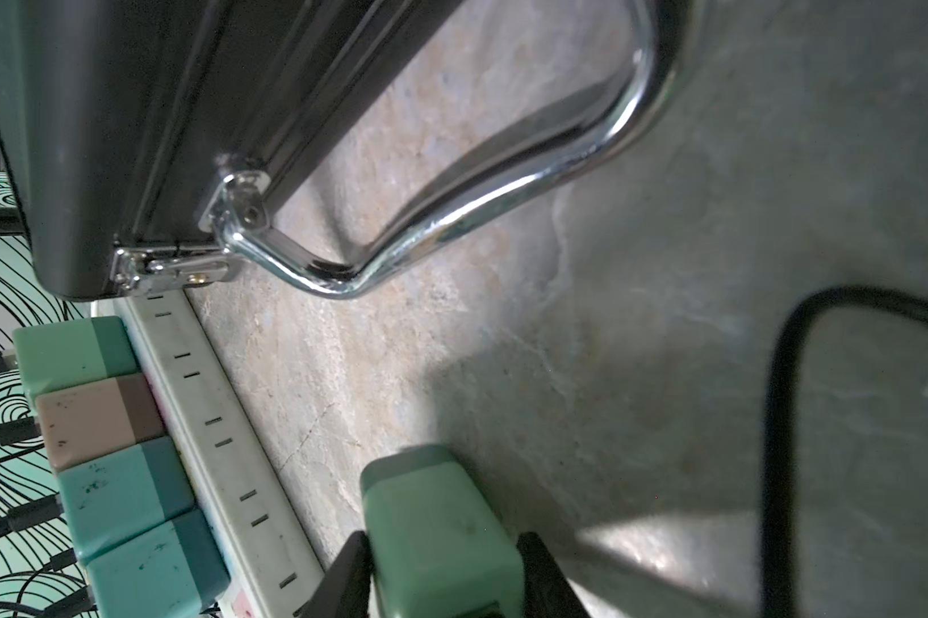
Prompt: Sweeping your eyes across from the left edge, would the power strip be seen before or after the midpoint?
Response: before

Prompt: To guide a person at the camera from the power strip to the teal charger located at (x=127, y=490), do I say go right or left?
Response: left

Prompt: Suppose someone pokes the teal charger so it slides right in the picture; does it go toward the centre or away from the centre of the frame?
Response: toward the centre

